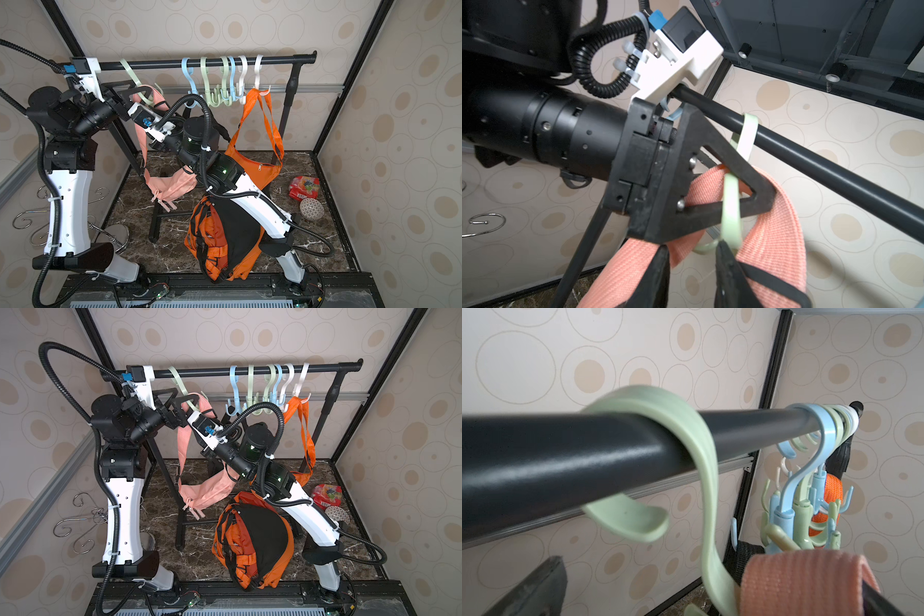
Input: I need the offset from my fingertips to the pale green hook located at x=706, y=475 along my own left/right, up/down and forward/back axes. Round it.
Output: Right by 1 cm, up by 4 cm, forward by 0 cm.
